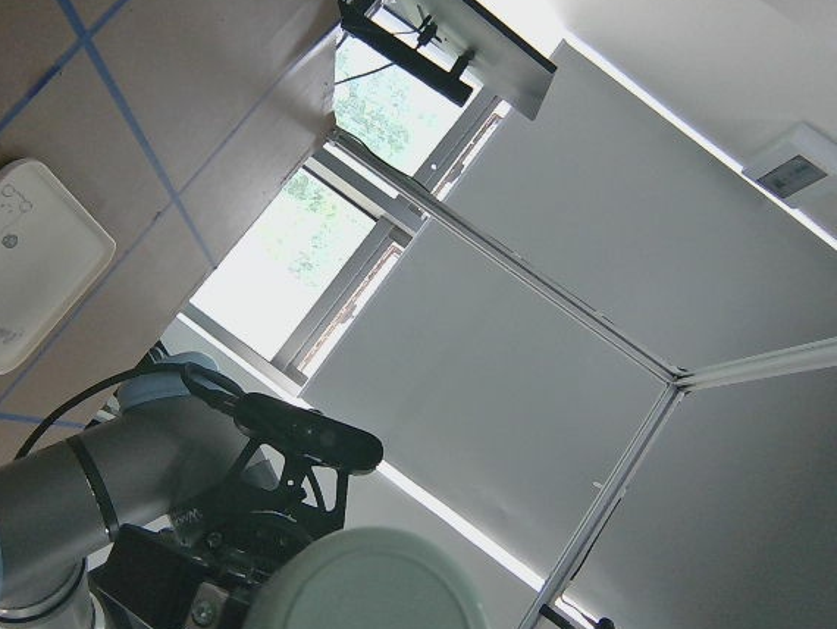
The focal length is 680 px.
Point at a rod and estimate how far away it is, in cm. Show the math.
Location: (486, 244)
Opposite edges: (330, 132), (674, 379)
Size in the image = √((674 − 330)² + (379 − 132)²) = 423 px
Physical size ≈ 90.7 cm
Distance from the camera = focal length × physical size / size in the image = 680 × 90.7 / 423 = 145.8 cm
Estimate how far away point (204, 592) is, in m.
0.259
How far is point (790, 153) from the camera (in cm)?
242.9
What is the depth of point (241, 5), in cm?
83.0
